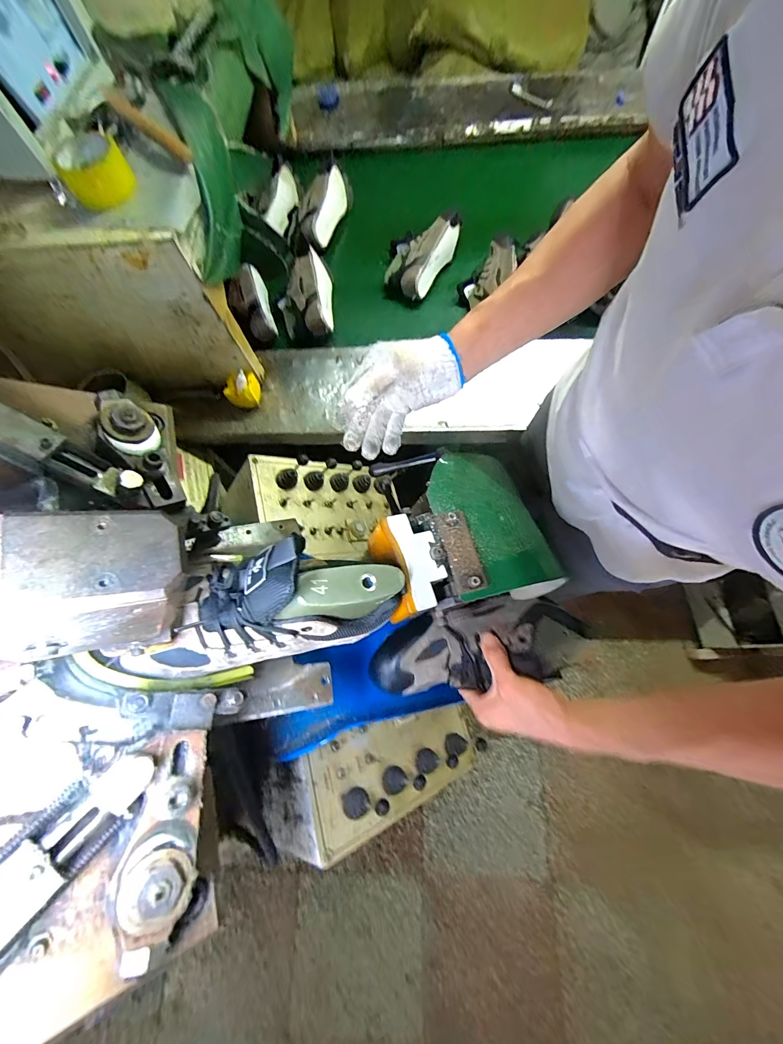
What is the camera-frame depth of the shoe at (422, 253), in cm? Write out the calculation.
Opposite edges: (452, 213), (390, 298)
True span across the line of sight ≈ 27.5 cm
Span in pixels = √((452 − 390)² + (298 − 213)²) = 105 px
Focal length ≈ 380 px
Distance from the camera = focal length × true span ÷ span in pixels = 380 × 27.5 ÷ 105 = 99.5 cm
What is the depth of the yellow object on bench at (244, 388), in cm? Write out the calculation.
Opposite edges: (243, 370), (243, 409)
True span across the line of sight ≈ 8.7 cm
Span in pixels = 409 − 370 = 39 px
Distance from the camera = focal length × true span ÷ span in pixels = 380 × 8.7 ÷ 39 = 84.8 cm
